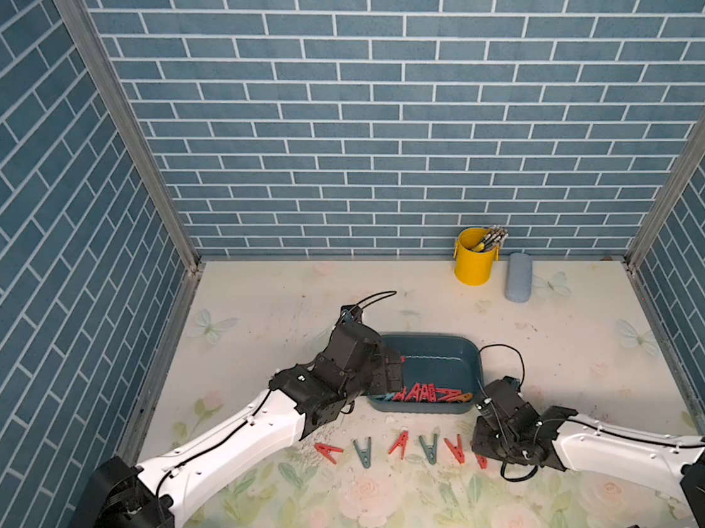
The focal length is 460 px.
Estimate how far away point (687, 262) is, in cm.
105.8
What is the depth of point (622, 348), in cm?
106.3
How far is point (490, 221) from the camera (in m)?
1.169
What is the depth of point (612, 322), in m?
1.111
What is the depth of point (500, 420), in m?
0.699
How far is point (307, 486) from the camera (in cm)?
85.7
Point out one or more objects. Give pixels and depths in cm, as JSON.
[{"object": "pens in yellow cup", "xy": [493, 238], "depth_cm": 104.9}, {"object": "yellow pen cup", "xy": [474, 265], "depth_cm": 114.8}, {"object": "grey blue cylinder case", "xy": [519, 280], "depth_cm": 116.4}]
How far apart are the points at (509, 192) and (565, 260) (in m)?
0.284
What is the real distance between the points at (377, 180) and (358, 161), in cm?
6.6
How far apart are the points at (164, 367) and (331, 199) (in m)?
0.544
